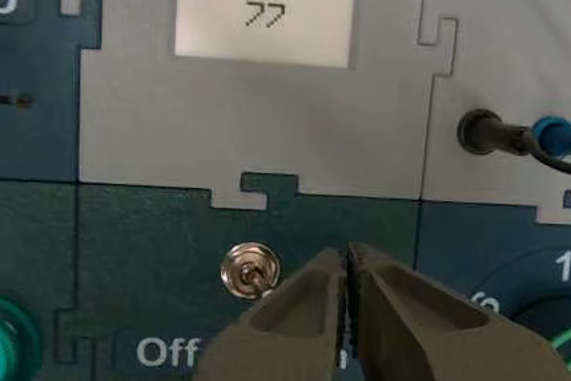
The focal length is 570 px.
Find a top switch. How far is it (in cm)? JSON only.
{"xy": [250, 273], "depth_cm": 16.7}
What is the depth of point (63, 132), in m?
0.16
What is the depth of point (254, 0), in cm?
15.7
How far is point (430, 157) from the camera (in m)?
0.17
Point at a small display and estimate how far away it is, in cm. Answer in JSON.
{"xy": [265, 12], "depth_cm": 15.8}
